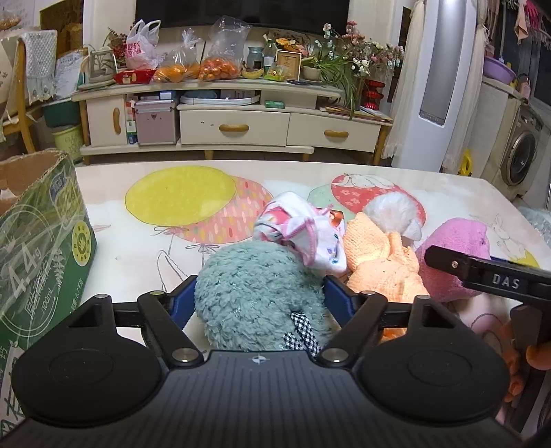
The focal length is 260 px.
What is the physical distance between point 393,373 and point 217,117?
1.18 metres

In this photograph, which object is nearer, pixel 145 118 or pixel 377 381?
pixel 377 381

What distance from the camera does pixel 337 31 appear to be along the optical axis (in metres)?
0.99

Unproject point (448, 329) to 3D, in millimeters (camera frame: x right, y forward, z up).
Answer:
(59, 60, -31)

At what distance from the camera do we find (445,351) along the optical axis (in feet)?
0.17

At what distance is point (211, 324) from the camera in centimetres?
12.0

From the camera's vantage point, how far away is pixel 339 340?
69 mm

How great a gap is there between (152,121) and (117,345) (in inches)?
50.47

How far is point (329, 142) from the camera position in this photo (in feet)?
3.77

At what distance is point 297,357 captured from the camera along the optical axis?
0.06 metres

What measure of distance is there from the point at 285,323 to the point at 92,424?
0.313 ft

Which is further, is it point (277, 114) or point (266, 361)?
point (277, 114)

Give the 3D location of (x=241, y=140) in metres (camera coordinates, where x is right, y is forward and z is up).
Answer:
(-0.066, 1.144, 0.409)

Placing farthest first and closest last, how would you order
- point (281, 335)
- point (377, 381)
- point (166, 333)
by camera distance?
point (281, 335) > point (166, 333) > point (377, 381)

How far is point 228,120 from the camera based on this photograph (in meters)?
1.09

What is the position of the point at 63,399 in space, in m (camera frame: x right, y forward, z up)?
(-0.044, 0.038, -0.039)

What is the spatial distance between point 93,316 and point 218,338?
61 millimetres

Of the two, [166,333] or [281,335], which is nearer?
[166,333]

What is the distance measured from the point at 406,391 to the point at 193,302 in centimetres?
10.9

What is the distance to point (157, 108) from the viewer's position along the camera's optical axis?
42.39 inches

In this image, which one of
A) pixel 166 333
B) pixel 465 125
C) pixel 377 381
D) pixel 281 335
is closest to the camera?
pixel 377 381

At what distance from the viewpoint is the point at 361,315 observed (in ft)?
0.27

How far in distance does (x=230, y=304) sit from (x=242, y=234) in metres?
0.12
